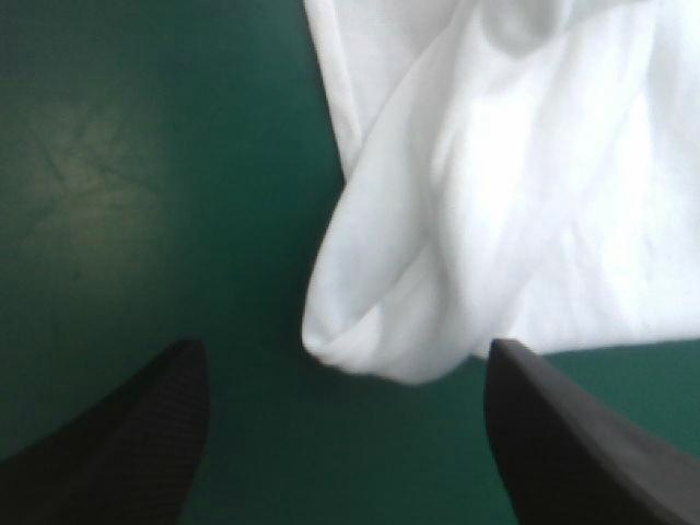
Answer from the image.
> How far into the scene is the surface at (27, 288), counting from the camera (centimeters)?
14.5 centimeters
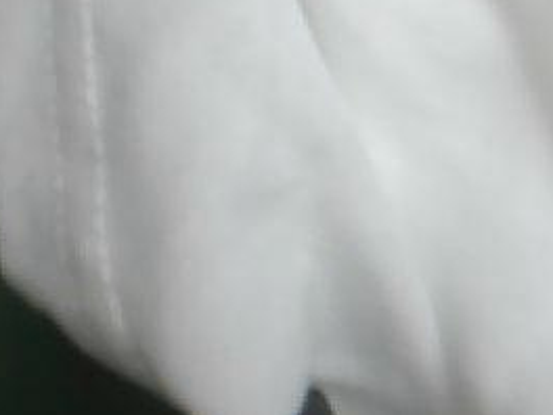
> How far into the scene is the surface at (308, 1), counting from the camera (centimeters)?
11.1 centimeters
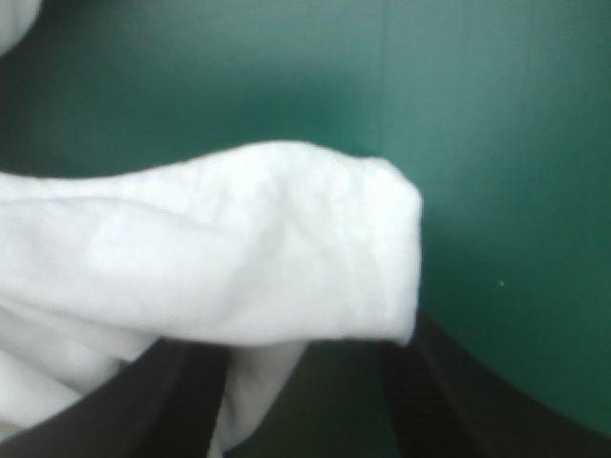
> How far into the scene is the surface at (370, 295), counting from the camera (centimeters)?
10.3 centimeters
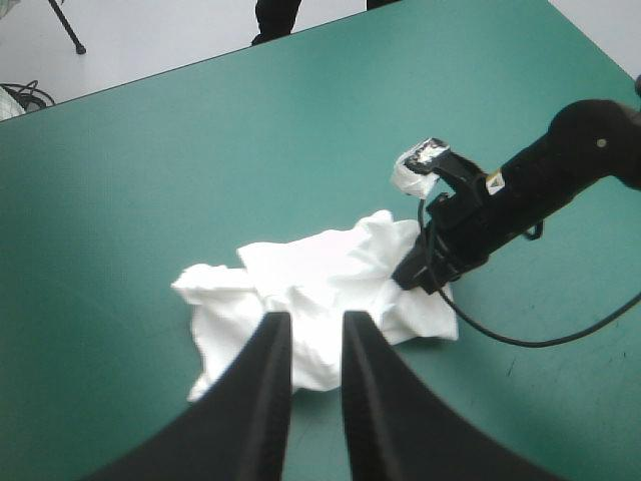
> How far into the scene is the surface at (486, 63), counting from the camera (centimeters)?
71.1 centimeters
